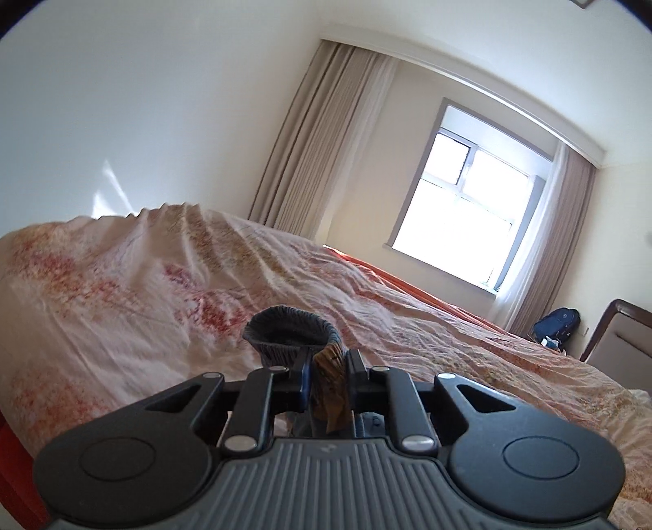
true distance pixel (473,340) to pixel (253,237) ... 0.6 m
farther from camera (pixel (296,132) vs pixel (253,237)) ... Pixel (296,132)
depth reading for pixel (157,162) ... 1.3 m
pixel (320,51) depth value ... 2.4 m
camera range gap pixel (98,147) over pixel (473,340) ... 0.2 m
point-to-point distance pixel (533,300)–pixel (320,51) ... 3.2 m
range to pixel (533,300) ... 2.5 m
